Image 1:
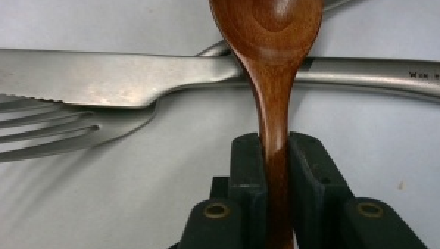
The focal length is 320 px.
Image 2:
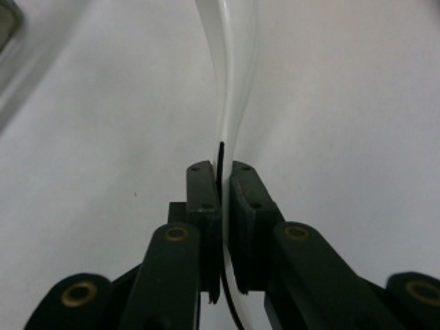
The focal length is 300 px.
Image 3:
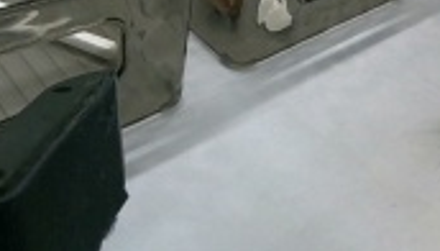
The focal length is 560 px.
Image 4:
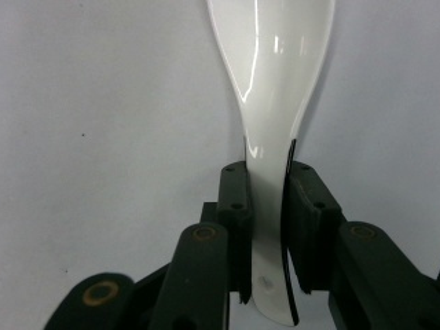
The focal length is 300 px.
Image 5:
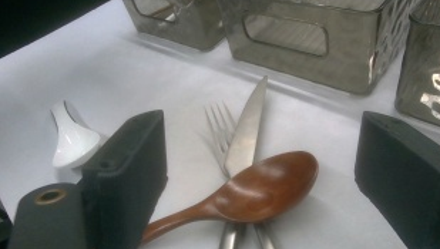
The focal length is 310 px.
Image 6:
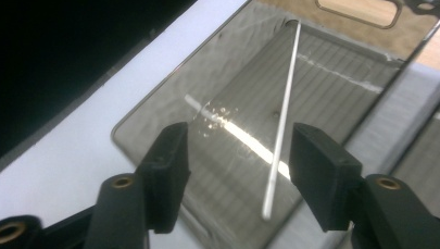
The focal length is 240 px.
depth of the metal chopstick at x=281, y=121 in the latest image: About 24.9 centimeters.
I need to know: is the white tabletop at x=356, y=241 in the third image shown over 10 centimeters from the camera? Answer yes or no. Yes.
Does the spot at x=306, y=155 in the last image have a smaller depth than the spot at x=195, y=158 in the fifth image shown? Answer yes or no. Yes.
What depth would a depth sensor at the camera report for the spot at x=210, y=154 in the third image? About 24.2 centimeters.
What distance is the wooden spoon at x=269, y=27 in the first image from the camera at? About 9.0 centimeters.
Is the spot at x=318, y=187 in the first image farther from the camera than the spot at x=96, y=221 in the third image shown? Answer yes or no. No.
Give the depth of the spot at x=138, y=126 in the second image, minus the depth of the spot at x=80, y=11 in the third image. -4.5 centimeters.
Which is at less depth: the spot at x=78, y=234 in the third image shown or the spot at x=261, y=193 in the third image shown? The spot at x=78, y=234 in the third image shown.
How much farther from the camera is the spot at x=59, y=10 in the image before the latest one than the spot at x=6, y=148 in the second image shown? 69.5 centimeters.
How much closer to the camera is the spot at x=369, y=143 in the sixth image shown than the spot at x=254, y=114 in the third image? 4.2 centimeters.
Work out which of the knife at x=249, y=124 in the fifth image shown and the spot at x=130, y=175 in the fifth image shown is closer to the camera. The spot at x=130, y=175 in the fifth image shown.
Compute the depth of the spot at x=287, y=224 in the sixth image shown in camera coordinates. About 20.6 centimeters.
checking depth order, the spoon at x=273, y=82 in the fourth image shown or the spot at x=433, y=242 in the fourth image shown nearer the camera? The spoon at x=273, y=82 in the fourth image shown.
